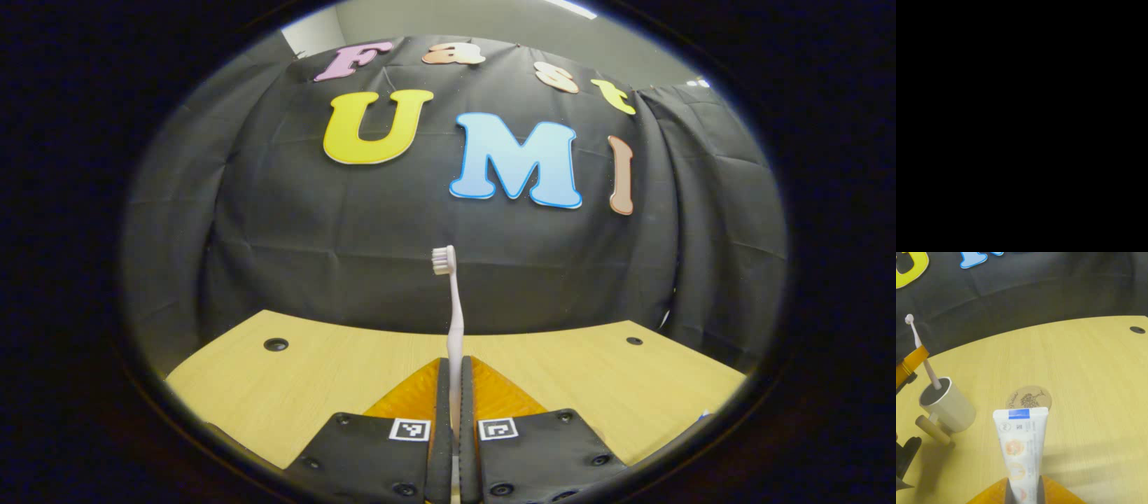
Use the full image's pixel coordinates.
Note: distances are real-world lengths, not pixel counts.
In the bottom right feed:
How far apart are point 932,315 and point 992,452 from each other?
0.69 metres

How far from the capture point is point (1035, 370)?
1.319ft

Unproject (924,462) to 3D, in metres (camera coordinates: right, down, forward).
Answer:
(-0.208, 0.188, 0.259)

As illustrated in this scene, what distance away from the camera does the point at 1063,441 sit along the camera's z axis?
0.24 meters

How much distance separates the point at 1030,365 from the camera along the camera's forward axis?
423 mm

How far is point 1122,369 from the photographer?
33.3 centimetres

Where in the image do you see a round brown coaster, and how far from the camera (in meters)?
(1029,397), 0.332 meters

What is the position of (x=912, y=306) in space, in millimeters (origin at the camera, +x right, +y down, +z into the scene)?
(-485, -401, 570)

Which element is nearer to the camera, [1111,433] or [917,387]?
[1111,433]

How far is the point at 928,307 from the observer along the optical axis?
59.1cm

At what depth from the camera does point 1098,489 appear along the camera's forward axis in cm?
16.1

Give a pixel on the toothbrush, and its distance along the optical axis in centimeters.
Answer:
(931,373), 26.2 centimeters

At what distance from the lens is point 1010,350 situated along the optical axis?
0.51 metres

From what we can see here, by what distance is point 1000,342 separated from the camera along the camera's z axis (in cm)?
57.3

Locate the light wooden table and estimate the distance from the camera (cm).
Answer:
[1131,411], 24.4 cm

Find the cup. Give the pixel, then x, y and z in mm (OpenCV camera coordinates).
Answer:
[950, 407], at (-124, 54, 263)

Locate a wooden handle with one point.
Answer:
(933, 429)

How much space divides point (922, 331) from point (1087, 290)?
0.73 meters

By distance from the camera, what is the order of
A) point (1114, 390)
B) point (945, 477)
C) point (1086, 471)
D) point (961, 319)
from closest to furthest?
1. point (1086, 471)
2. point (945, 477)
3. point (1114, 390)
4. point (961, 319)

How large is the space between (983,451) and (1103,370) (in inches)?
12.27

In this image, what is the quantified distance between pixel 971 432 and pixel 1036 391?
161mm

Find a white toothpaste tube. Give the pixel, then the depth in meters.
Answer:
(1021, 443), 0.104 meters

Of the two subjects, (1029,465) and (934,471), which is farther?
(934,471)
